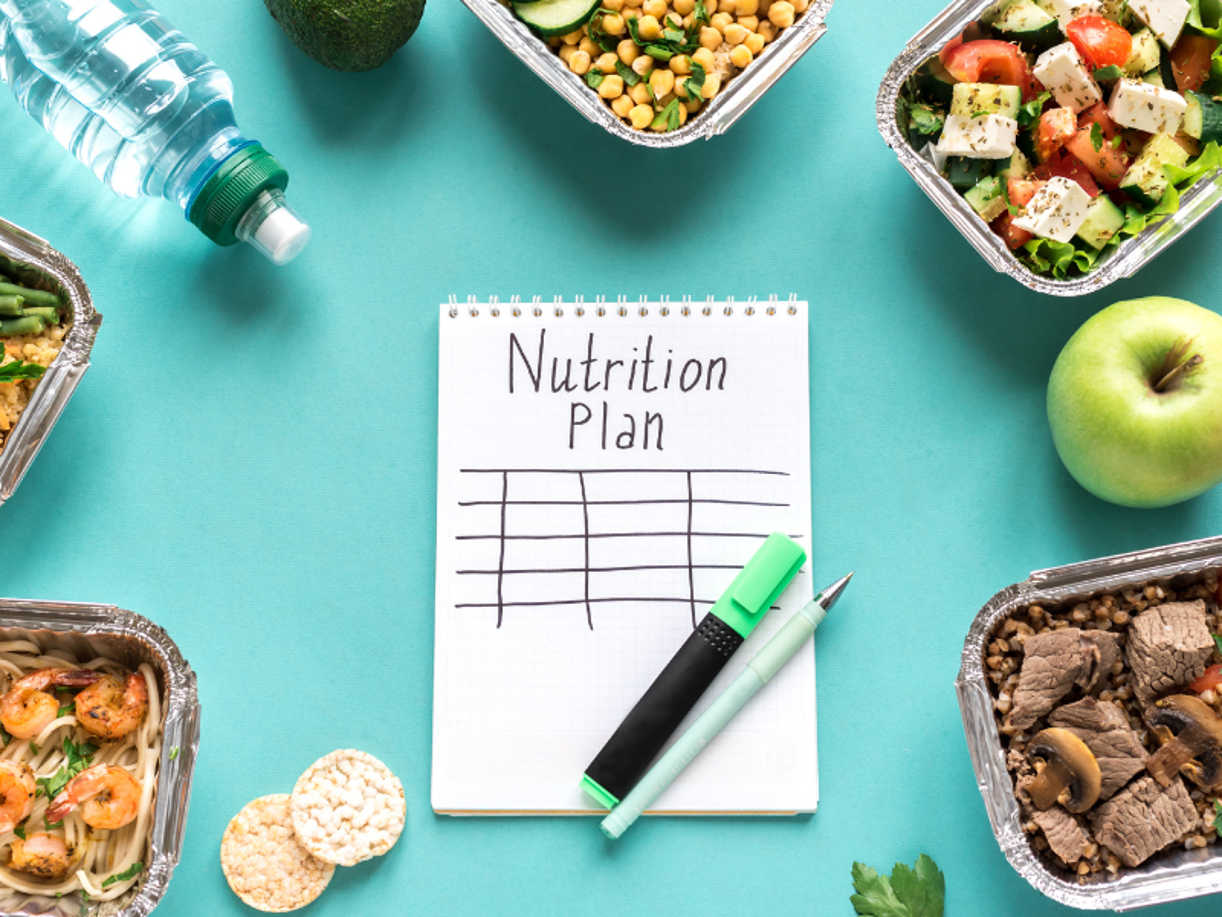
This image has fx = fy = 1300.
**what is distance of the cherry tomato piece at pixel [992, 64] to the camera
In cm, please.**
50.6 centimetres.

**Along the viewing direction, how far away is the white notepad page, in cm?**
52.8 centimetres.

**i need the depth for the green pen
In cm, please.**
51.3 centimetres.

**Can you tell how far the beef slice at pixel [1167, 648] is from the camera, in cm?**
48.2 centimetres.

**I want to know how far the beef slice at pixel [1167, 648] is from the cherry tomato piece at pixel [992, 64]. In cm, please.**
23.3 centimetres.

